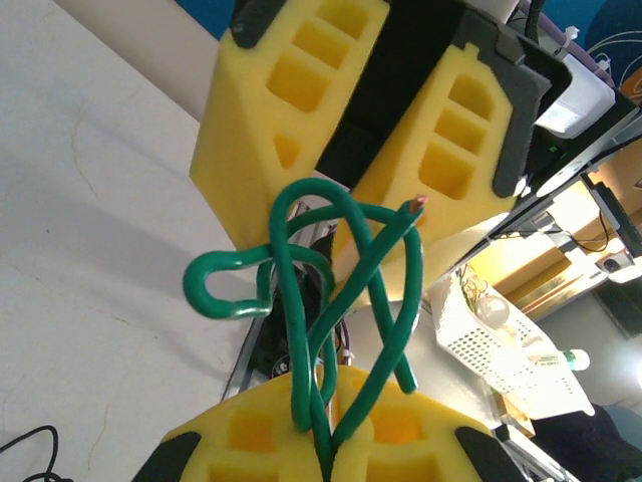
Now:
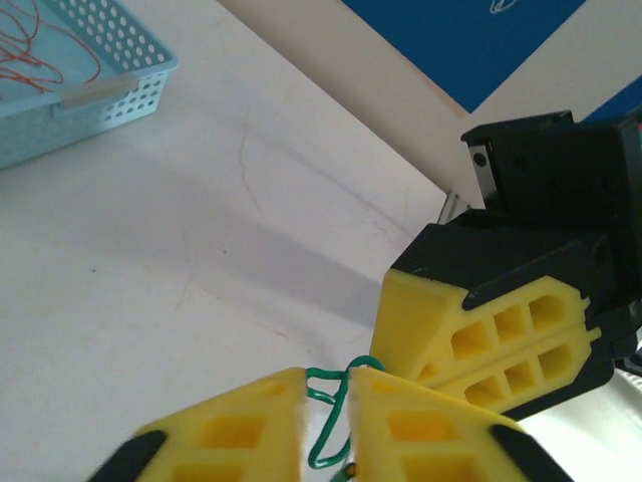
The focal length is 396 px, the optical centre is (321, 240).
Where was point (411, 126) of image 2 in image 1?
hidden
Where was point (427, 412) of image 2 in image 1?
on the gripper
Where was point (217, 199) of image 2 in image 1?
[39, 177]
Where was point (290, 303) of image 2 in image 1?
[132, 288]
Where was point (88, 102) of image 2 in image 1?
out of view
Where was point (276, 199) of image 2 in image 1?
[116, 186]
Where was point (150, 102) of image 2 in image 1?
out of view
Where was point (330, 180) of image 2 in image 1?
[178, 176]
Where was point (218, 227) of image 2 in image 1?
[39, 205]
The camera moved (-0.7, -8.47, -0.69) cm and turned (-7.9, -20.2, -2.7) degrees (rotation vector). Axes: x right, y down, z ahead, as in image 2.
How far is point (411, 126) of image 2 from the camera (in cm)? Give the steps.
Match in image 1: hidden, so can't triangulate
Depth ≈ 69.6 cm
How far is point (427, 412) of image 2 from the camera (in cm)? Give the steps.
Match in image 1: it moves with the camera, so can't triangulate
Depth ≈ 7.1 cm
